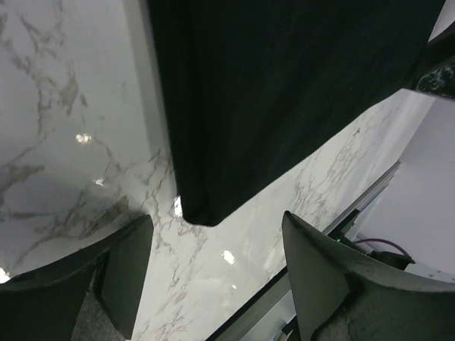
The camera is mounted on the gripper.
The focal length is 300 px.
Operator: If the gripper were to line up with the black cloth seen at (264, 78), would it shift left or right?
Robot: right
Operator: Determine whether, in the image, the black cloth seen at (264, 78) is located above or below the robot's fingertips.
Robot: above
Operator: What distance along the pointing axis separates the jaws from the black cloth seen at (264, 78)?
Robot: approx. 3.2 centimetres
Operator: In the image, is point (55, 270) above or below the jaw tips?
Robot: below
